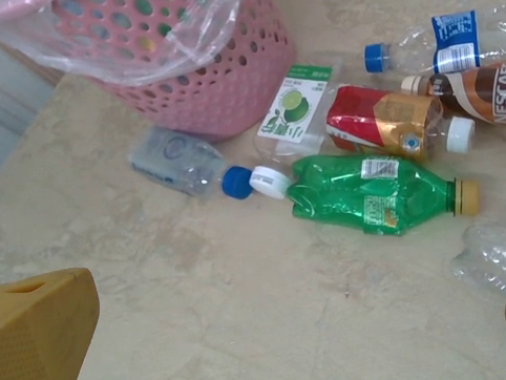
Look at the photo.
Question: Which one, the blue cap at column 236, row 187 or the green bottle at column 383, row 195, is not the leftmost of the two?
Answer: The green bottle

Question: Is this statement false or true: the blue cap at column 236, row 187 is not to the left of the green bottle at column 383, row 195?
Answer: False

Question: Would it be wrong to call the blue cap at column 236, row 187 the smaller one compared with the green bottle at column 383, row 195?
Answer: No

